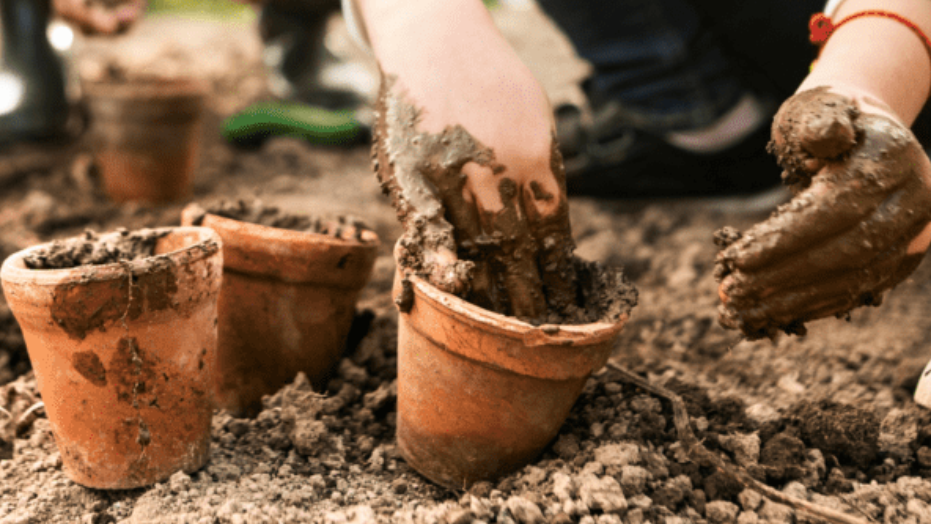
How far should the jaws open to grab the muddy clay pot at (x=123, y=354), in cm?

Best guess: 8.3 centimetres.

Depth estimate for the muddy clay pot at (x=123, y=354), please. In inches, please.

I'd say 14.5 inches.

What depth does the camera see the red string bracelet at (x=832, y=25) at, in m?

The depth is 0.406 metres.

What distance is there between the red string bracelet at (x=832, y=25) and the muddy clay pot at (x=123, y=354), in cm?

Approximately 27.4 centimetres.

